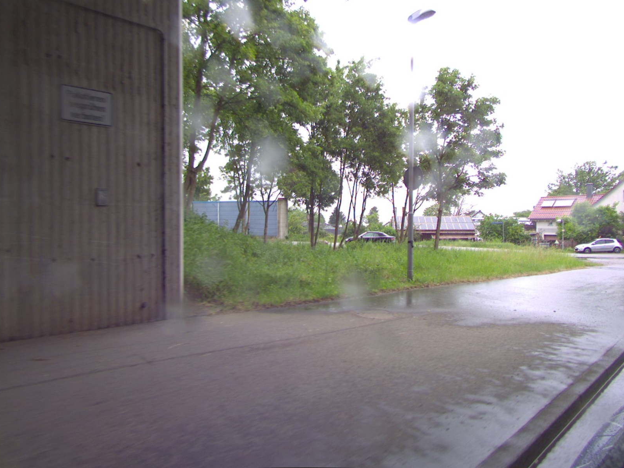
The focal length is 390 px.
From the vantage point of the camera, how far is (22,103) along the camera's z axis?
4.48m

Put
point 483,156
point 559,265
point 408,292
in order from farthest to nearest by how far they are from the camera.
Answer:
point 483,156 > point 559,265 > point 408,292

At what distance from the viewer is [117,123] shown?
496 cm

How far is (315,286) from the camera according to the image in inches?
306

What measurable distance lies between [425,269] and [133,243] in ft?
26.3

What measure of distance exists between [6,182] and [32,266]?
3.19ft

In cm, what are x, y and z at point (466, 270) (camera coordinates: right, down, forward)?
(455, 104, 1147)

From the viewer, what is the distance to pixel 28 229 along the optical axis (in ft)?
14.9

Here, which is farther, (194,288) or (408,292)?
(408,292)

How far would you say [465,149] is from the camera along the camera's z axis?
20.5m

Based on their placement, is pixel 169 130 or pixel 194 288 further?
pixel 194 288

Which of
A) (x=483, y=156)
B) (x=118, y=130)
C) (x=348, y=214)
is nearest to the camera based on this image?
(x=118, y=130)

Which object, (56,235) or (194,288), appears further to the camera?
(194,288)

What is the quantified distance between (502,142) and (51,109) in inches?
775

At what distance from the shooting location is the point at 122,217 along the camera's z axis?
517 centimetres

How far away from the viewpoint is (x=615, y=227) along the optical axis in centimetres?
4167

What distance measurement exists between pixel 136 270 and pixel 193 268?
1984 mm

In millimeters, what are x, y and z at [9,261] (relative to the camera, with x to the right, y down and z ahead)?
(-3504, 307, 4445)

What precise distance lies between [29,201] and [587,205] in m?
52.6

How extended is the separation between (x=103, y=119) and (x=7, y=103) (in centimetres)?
98

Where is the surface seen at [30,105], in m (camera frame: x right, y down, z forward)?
(-3.33, -1.47, 4.52)

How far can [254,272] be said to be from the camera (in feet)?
26.4

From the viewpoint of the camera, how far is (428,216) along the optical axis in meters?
51.7
